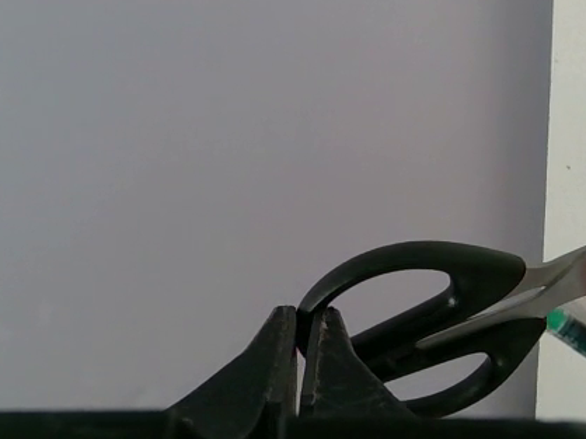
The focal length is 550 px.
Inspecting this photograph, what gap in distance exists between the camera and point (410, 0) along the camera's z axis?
35.9 centimetres

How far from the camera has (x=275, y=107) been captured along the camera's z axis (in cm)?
36.1

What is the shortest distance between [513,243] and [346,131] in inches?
6.46

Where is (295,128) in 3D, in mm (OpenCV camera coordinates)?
(2, -59, 368)

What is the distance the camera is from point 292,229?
38.8 cm

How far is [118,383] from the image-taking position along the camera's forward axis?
39.3cm

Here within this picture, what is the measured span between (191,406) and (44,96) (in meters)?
0.300

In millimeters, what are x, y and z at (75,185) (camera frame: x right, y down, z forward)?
(-134, -20, 350)

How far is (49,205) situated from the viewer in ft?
1.149

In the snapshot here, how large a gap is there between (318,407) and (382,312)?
1.148 ft

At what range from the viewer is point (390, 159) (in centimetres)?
38.7

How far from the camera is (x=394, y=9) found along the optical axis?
1.177ft

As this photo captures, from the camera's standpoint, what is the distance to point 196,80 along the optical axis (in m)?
0.347

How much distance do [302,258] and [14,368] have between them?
20.7 centimetres

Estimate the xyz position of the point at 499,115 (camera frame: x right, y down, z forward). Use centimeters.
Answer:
(15.0, -7.5, 39.3)

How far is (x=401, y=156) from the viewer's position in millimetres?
388

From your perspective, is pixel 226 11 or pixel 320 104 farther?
pixel 320 104

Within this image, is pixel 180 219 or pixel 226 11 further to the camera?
pixel 180 219

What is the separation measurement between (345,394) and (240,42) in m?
0.297

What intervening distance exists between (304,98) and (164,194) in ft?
0.360

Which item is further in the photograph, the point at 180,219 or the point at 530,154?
the point at 530,154
